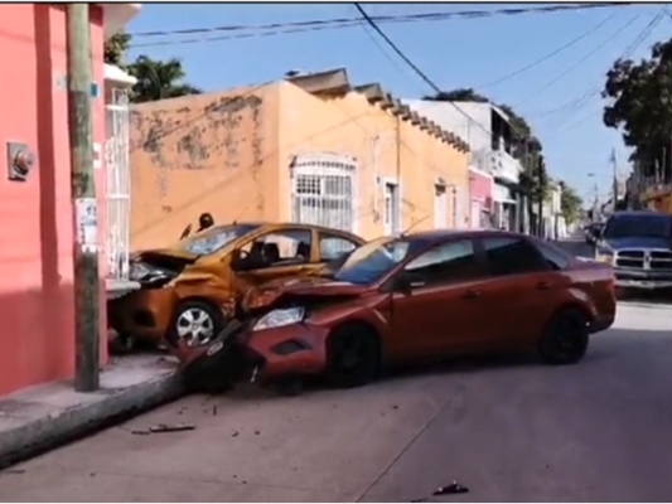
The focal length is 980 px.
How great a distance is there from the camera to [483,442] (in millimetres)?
7614

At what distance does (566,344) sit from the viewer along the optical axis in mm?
11499

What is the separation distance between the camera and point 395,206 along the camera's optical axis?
2734cm

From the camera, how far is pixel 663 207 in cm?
5329

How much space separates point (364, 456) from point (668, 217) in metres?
16.9

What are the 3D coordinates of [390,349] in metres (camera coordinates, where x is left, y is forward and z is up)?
(-0.57, 10.25, -1.02)

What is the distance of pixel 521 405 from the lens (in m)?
9.12

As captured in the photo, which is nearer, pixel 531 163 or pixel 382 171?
pixel 382 171

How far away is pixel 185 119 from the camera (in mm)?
21179

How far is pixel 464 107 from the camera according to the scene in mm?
48810

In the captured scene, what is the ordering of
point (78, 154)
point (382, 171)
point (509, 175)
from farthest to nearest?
point (509, 175) > point (382, 171) > point (78, 154)

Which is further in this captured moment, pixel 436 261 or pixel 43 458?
pixel 436 261

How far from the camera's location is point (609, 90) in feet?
138

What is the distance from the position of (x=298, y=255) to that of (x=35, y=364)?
190 inches

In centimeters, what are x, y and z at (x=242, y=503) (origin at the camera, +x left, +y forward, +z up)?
(57, 605, -154)

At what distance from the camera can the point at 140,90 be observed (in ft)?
109

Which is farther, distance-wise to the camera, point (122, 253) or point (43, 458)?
point (122, 253)

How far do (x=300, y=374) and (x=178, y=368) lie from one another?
132 cm

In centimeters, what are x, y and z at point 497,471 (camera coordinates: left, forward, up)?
(-111, 671, -151)

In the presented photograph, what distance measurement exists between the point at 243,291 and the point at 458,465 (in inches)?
224

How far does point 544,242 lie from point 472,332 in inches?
74.6

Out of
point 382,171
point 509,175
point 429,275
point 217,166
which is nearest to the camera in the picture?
point 429,275

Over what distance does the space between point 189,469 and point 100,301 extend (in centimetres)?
304
